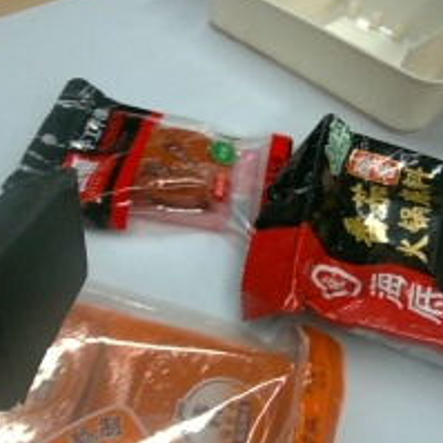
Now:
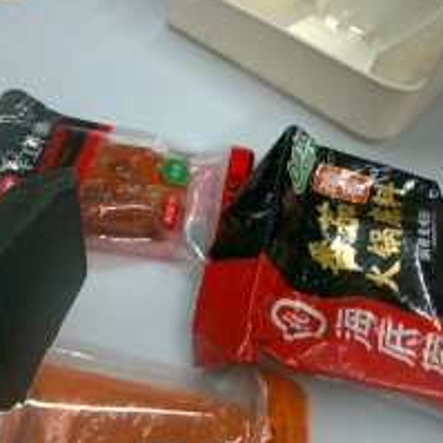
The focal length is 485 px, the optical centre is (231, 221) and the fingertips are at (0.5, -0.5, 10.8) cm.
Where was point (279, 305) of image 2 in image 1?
[318, 270]
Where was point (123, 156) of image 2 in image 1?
[176, 138]
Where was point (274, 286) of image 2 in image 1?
[314, 252]
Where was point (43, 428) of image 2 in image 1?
[116, 361]
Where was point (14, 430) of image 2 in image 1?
[91, 362]
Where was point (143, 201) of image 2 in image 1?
[196, 176]
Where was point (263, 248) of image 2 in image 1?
[305, 218]
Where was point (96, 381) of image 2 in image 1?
[158, 328]
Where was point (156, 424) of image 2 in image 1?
[213, 362]
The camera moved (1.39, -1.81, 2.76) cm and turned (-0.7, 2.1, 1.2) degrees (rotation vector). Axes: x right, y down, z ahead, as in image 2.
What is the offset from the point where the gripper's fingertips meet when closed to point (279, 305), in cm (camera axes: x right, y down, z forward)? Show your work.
Match in image 1: (318, 270)
Lens distortion: small
With the camera's turn undone = (318, 270) rotated by (0.7, -2.1, -1.2) degrees = (301, 262)
Disparity in y = 262 − 305 = -43 px
Pixels from centre = 262 − 221 = 41 px
Depth = (focal length × move down − pixels from centre × move ahead) ÷ disparity = (485 × (-1.81) − 41 × 2.76) ÷ (-43) = (-877.85 − 113.16) ÷ (-43) = -991.01 ÷ (-43) = 23.0 cm
Right of the camera = (x − centre x) × depth ÷ focal length = (279 − 231) × 23.0 ÷ 485 = 2.3 cm
Down from the camera = (y − centre y) × depth ÷ focal length = (305 − 221) × 23.0 ÷ 485 = 4.0 cm
From the fingertips = (right, down, depth) − fingertips = (2.3, 4.0, 23.0) − (0.5, -0.5, 10.8) = (1.8, 4.5, 12.2) cm
Between the fingers? no
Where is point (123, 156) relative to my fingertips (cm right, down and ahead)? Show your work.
Match in image 1: (176, 138)
Lens distortion: small
With the camera's turn undone = (176, 138) rotated by (0.7, -2.1, -1.2) degrees = (156, 133)
Disparity in x = 156 − 123 = 33 px
Pixels from centre = 156 − 231 = -75 px
Depth = (focal length × move right − pixels from centre × move ahead) ÷ disparity = (485 × 1.39 − (-75) × 2.76) ÷ 33 = (674.15 − (-207)) ÷ 33 = 881.15 ÷ 33 = 26.7 cm
Right of the camera = (x − centre x) × depth ÷ focal length = (123 − 231) × 26.7 ÷ 485 = -5.9 cm
Down from the camera = (y − centre y) × depth ÷ focal length = (156 − 221) × 26.7 ÷ 485 = -3.6 cm
From the fingertips = (right, down, depth) − fingertips = (-5.9, -3.6, 26.7) − (0.5, -0.5, 10.8) = (-6.4, -3.1, 15.9) cm
Between the fingers? no
